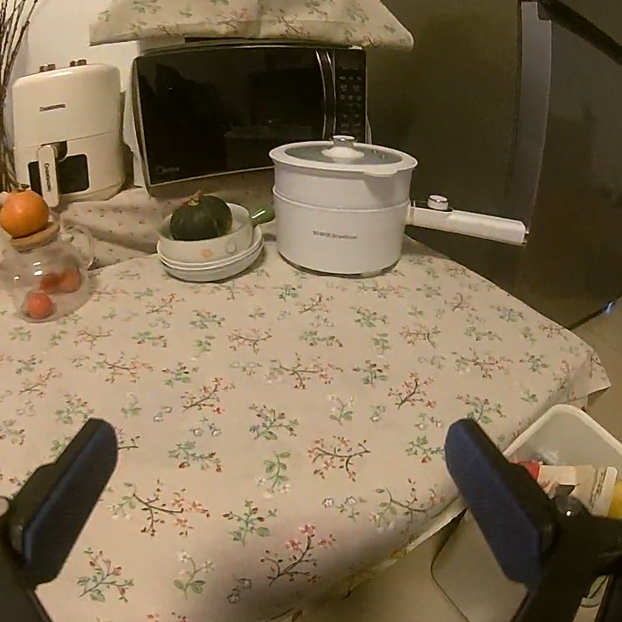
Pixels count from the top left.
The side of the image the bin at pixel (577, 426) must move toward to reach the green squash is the left.
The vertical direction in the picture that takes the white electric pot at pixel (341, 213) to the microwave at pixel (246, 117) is up.
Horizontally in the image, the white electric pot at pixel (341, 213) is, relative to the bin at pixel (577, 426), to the left.
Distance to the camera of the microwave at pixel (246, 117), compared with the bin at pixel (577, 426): farther.
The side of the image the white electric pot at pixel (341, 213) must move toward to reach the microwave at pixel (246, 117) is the left.
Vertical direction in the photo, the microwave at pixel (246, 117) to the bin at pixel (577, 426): down.
